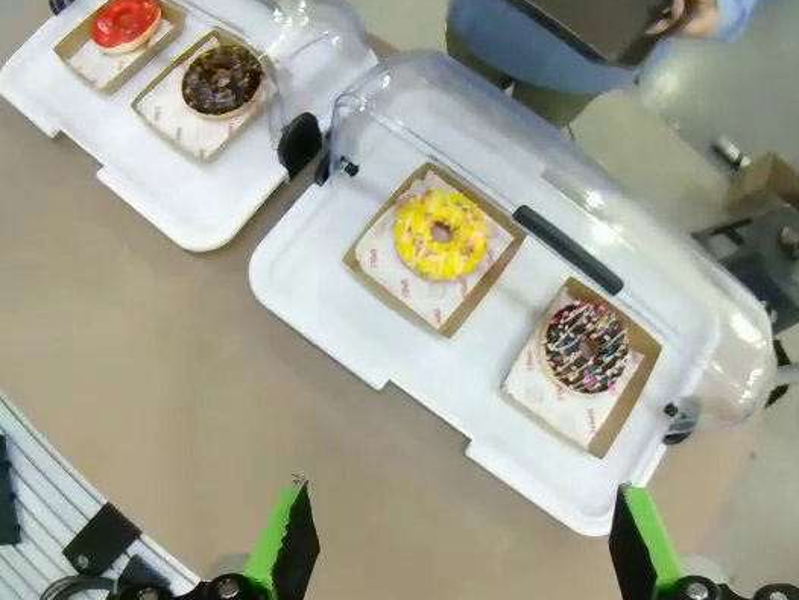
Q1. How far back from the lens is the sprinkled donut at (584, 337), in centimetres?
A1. 54.0 centimetres

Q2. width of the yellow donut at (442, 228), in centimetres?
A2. 9.2 centimetres

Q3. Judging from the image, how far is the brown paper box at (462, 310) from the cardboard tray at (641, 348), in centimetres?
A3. 20.2 centimetres

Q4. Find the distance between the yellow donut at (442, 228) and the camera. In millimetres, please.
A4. 544 millimetres

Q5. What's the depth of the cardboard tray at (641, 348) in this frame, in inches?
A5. 22.6 inches

